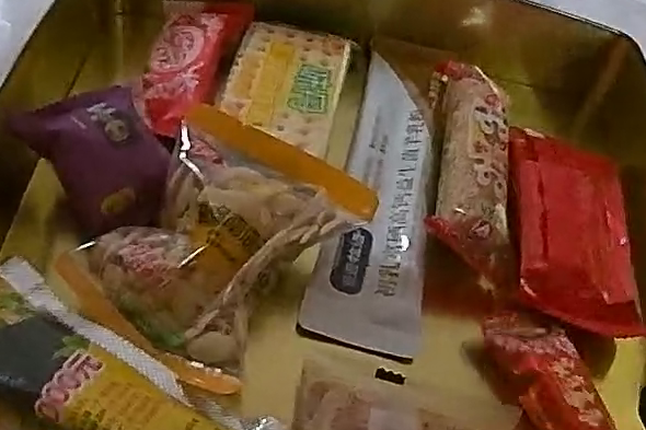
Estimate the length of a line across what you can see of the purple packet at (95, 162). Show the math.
Actual size ≈ 4.0 cm
Endpoints: (61, 183), (149, 129)
Apparent size = sqrt((149 - 61)^2 + (183 - 129)^2) = 103 px
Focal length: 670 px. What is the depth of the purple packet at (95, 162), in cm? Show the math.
Depth = focal length * actual size / apparent size = 670 * 4.0 / 103 = 26.0 cm
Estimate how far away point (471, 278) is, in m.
0.260
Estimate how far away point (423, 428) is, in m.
0.196
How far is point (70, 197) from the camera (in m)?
0.249
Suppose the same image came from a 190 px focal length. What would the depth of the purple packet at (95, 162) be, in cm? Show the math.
Depth = focal length * actual size / apparent size = 190 * 4.0 / 103 = 7.4 cm
